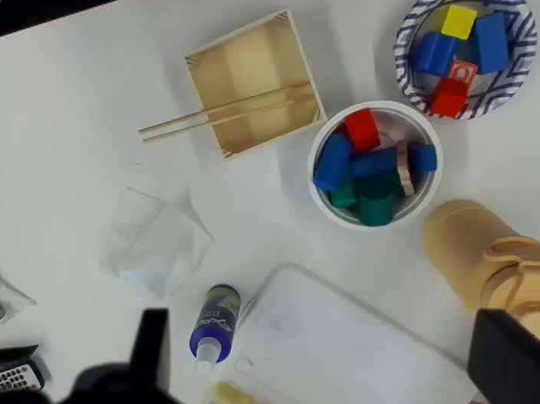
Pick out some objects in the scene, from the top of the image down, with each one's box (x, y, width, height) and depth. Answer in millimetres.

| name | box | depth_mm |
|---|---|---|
| wooden box | [186, 10, 141, 147] | 675 |
| blue block | [469, 13, 41, 62] | 606 |
| blue block | [414, 32, 45, 45] | 616 |
| red block | [446, 59, 32, 29] | 622 |
| red block | [430, 78, 39, 39] | 612 |
| white bowl | [306, 100, 137, 130] | 648 |
| red block | [344, 109, 37, 44] | 627 |
| blue block | [314, 134, 39, 58] | 648 |
| blue block | [409, 145, 28, 29] | 636 |
| blue block | [349, 148, 49, 31] | 648 |
| clear plastic bag | [103, 188, 109, 111] | 736 |
| blue glue bottle | [190, 284, 51, 90] | 653 |

